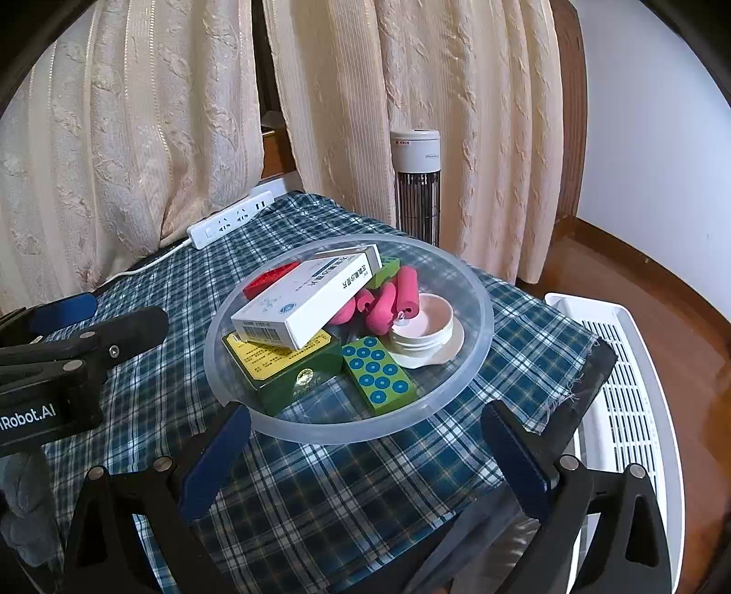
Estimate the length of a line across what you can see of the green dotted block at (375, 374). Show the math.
Physical span: about 2.9 cm
Endpoints: (357, 386), (395, 363)
Span in the image = sqrt((395 - 357)^2 + (386 - 363)^2) = 44 px
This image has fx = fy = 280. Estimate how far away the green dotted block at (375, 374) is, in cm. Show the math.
Depth = focal length * physical span / span in the image = 280 * 2.9 / 44 = 18.5 cm
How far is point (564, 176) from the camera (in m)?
1.432
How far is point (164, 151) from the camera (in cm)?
35.4
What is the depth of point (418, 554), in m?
0.104
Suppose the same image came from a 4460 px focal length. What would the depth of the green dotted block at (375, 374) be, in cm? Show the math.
Depth = focal length * physical span / span in the image = 4460 * 2.9 / 44 = 294.0 cm
